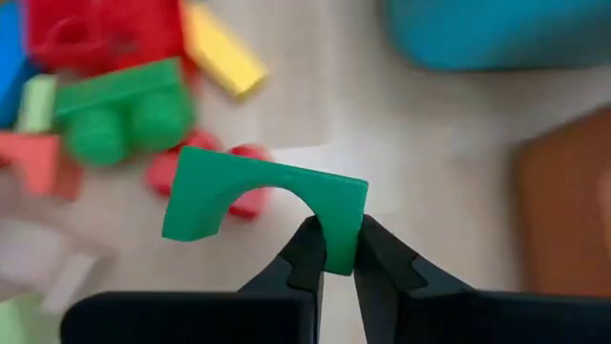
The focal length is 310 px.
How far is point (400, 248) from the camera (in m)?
0.077
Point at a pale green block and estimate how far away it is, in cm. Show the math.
Location: (34, 120)
Opposite edges: (33, 133), (39, 74)
Apparent span = sqrt((39 - 33)**2 + (133 - 74)**2) = 59 px
True span ~ 3.1 cm
Distance from the camera = focal length * true span / apparent span = 310 * 3.1 / 59 = 16.3 cm
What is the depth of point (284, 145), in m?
0.210
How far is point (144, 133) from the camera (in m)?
0.152
